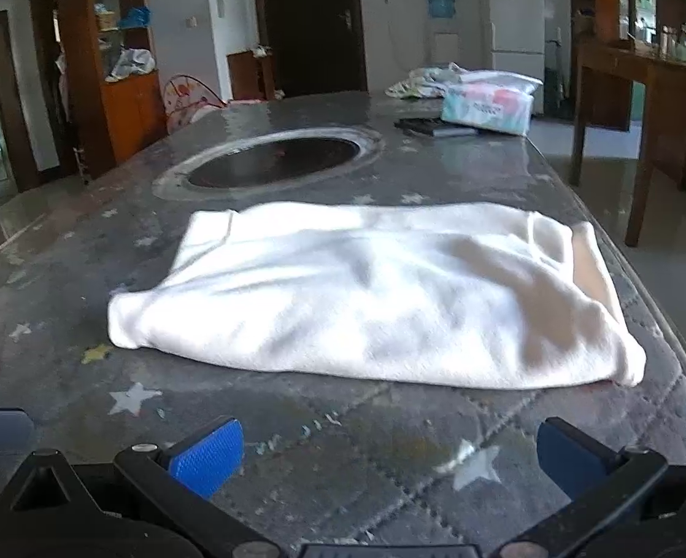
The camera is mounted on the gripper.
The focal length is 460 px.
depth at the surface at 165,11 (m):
3.21
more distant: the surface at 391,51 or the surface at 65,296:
surface at 391,51
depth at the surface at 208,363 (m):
0.23
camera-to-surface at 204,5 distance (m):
3.19
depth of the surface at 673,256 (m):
1.49
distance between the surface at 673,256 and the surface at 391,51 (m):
3.44
